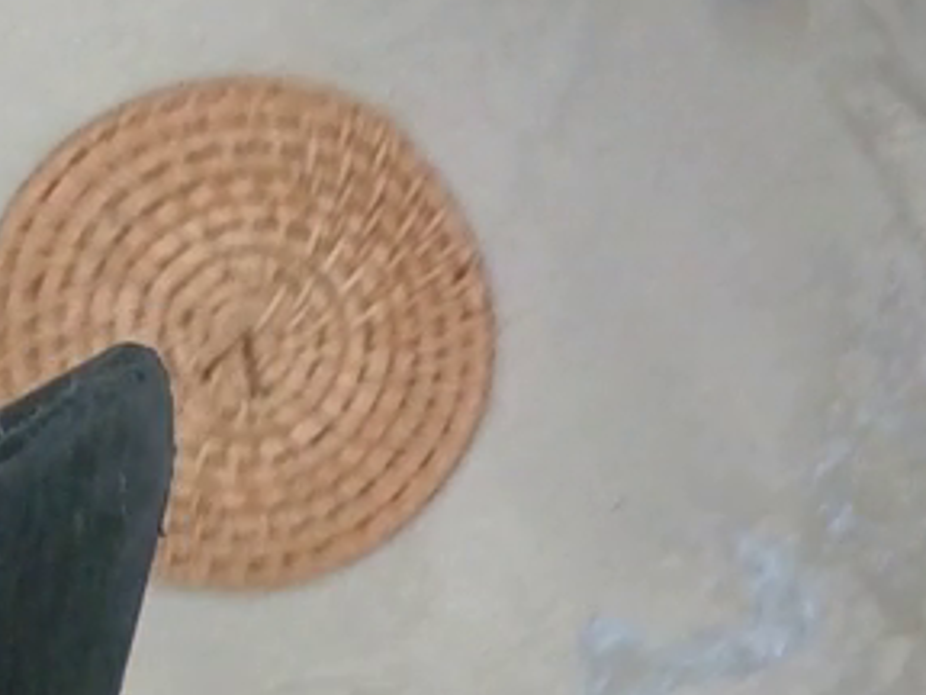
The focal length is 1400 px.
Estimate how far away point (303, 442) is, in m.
0.28
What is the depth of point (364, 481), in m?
0.28
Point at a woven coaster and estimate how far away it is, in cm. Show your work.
Position in the image: (233, 230)
Endpoints: (67, 142), (430, 498)
Size in the image = sqrt((430 - 67)**2 + (498 - 142)**2) = 508 px
Actual size ~ 10.0 cm
Distance = focal length * actual size / size in the image = 1400 * 10.0 / 508 = 27.6 cm
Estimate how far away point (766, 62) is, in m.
0.30
